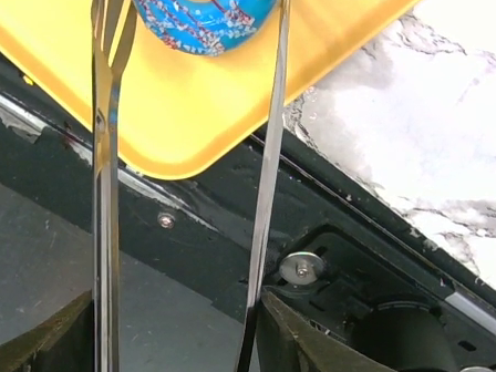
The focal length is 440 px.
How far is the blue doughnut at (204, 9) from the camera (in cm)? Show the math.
Actual span ≈ 5.3 cm
Edges: (140, 15), (268, 15)
Apparent span = 268 - 140 = 128 px
Distance = focal length * actual span / apparent span = 440 * 5.3 / 128 = 18.2 cm
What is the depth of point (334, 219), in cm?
27.8
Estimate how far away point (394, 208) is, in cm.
26.6
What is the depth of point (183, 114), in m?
0.244
